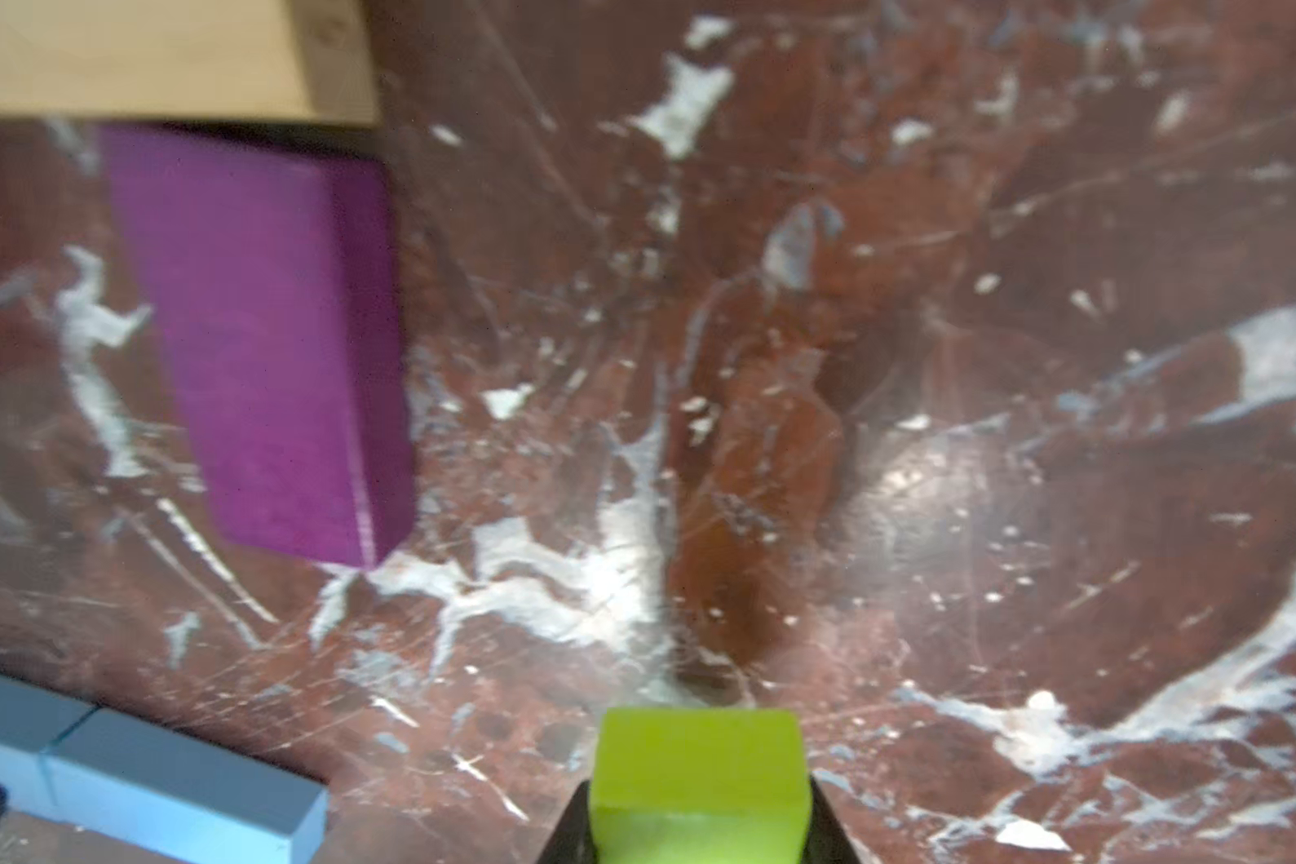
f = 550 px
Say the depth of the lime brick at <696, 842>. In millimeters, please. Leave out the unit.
74
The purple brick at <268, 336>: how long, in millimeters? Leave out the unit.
60
